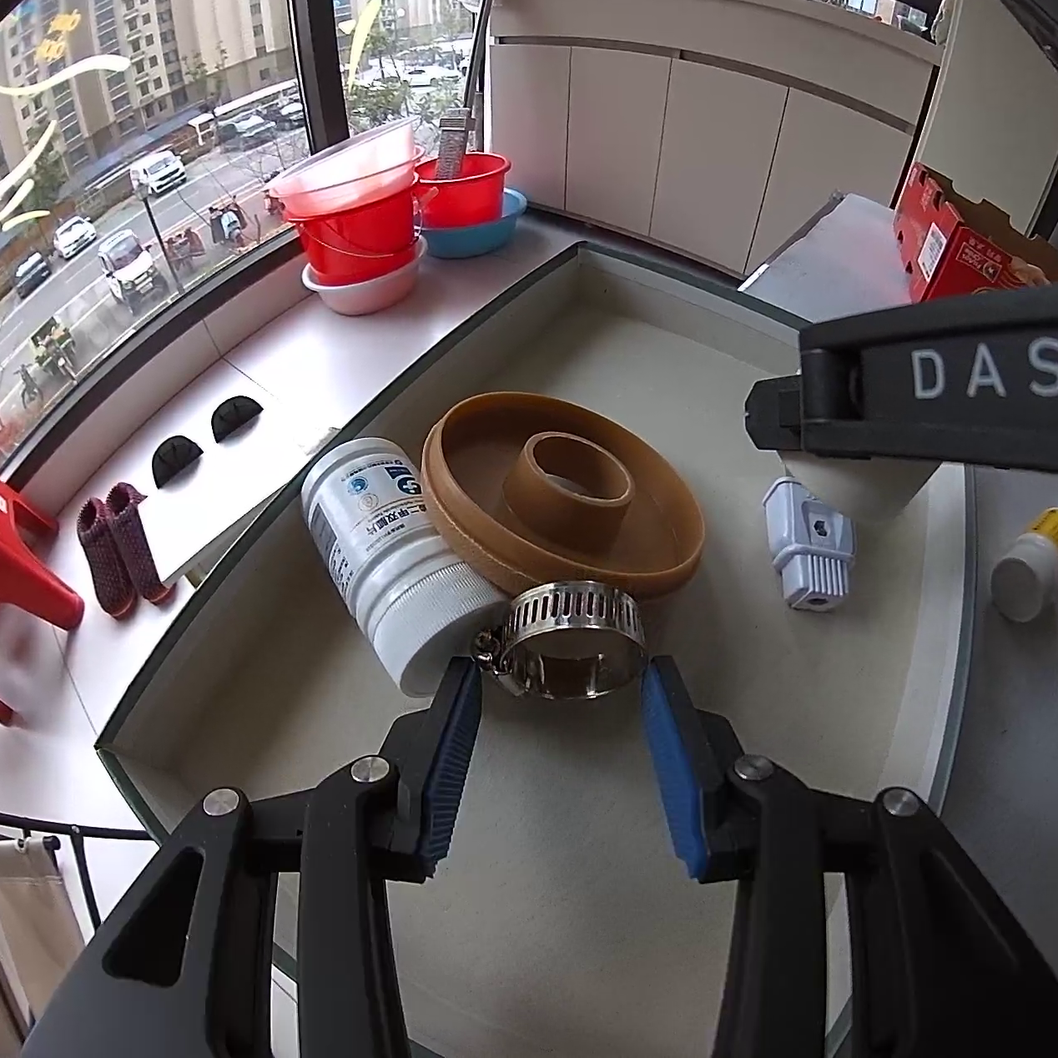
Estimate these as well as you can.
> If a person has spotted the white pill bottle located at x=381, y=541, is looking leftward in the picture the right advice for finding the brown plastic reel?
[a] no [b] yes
[a] no
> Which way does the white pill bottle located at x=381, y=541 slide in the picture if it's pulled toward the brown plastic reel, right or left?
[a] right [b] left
[a] right
